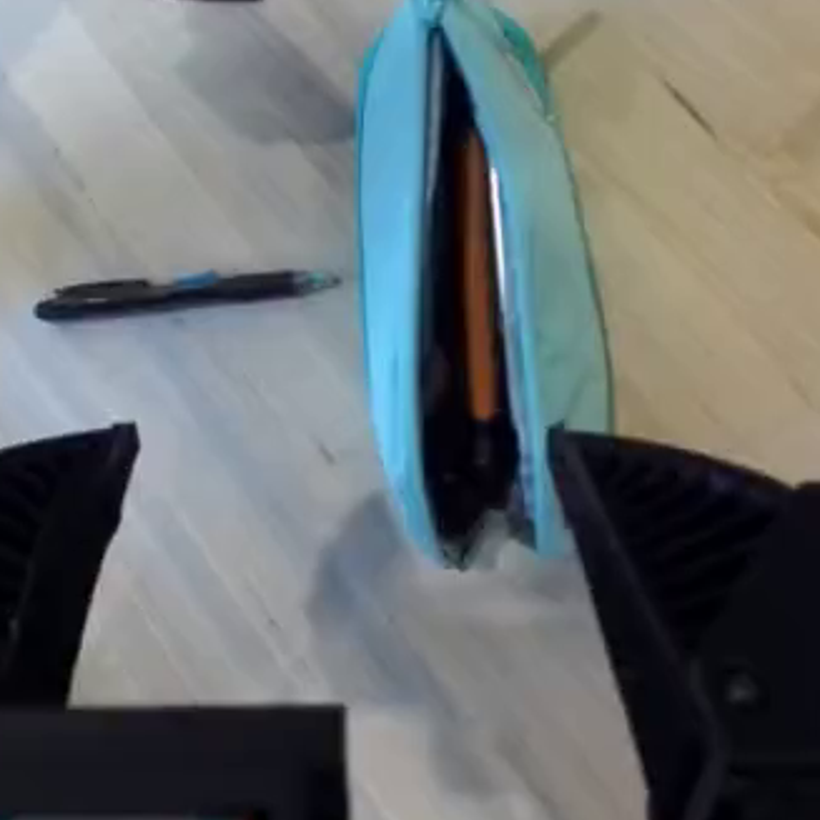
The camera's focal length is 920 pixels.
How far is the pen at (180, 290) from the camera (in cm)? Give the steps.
Real size ≈ 14.1 cm
Opposite edges: (35, 306), (332, 275)
Size in the image = √((332 - 35)² + (306 - 275)²) = 299 px
Depth = focal length × real size / size in the image = 920 × 14.1 / 299 = 43.4 cm
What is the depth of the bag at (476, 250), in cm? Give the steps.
Real size ≈ 7.9 cm
Opposite edges: (362, 266), (583, 237)
Size in the image = √((583 - 362)² + (266 - 237)²) = 223 px
Depth = focal length × real size / size in the image = 920 × 7.9 / 223 = 32.6 cm
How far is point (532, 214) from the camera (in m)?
0.303
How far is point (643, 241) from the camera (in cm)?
38.0
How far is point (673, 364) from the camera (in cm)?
37.1
